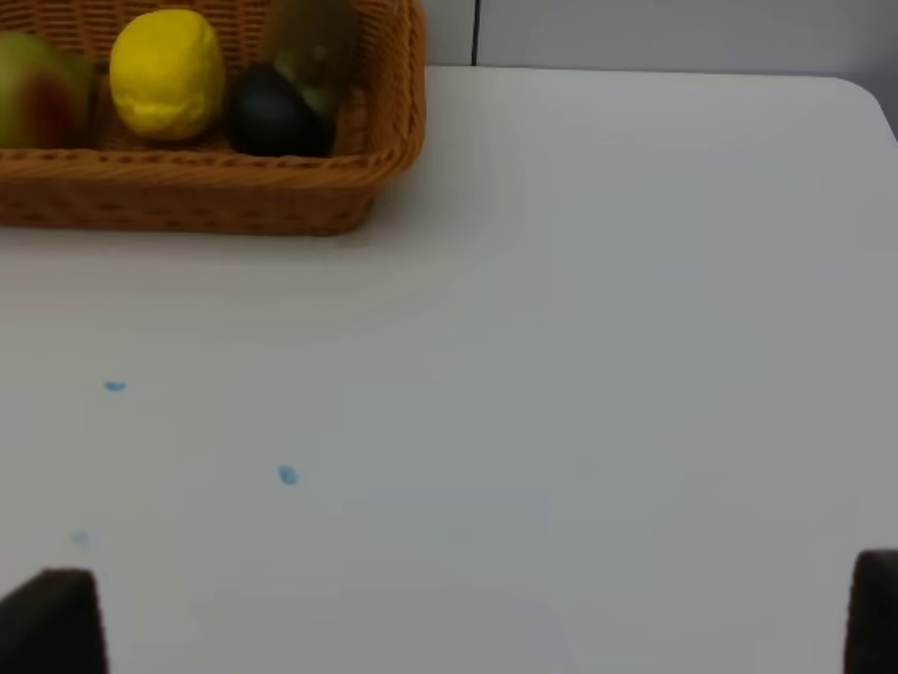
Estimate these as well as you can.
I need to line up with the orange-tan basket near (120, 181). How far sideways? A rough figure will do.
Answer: 16 centimeters left to line up with the orange-tan basket near (120, 181).
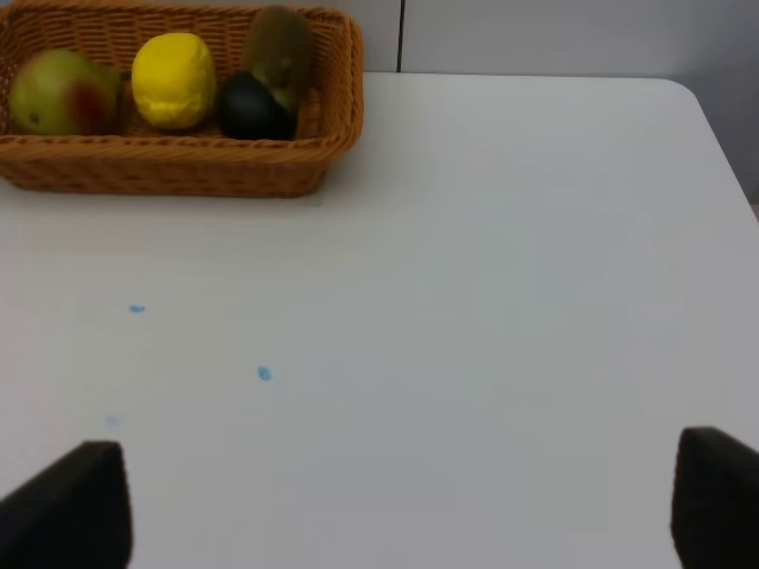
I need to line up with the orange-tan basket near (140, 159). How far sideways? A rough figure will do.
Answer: 16 centimeters left to line up with the orange-tan basket near (140, 159).
